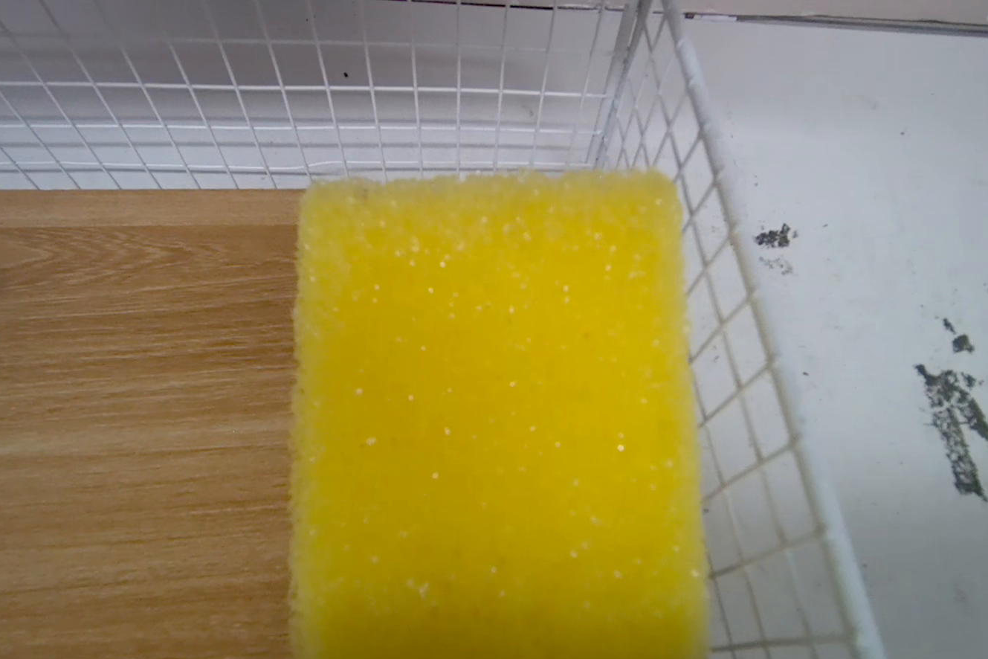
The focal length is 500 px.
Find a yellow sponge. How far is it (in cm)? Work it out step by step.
Location: (499, 555)
Endpoints: (294, 513), (698, 508)
Size in pixels = sqrt((698 - 294)^2 + (513 - 508)^2) = 404 px
Physical size ≈ 6.5 cm
Depth = focal length * physical size / size in pixels = 500 * 6.5 / 404 = 8.0 cm
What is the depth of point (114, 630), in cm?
11.8
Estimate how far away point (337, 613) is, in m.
0.077
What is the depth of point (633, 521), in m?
0.079
